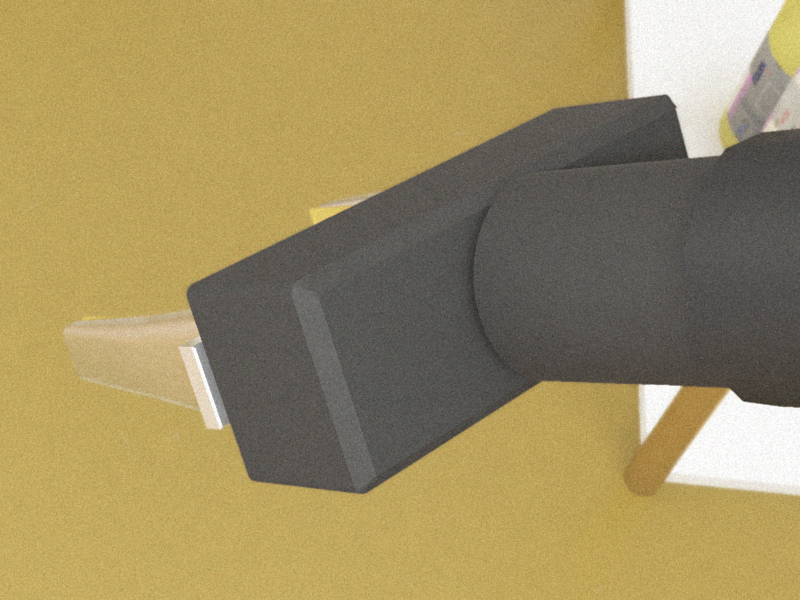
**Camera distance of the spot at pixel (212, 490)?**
Approximately 30.4 in

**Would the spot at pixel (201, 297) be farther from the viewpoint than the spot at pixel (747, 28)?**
No

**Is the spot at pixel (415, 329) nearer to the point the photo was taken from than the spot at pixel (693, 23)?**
Yes

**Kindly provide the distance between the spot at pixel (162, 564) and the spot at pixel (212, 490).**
Approximately 1.7 in

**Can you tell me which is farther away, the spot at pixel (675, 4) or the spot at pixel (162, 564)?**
The spot at pixel (675, 4)

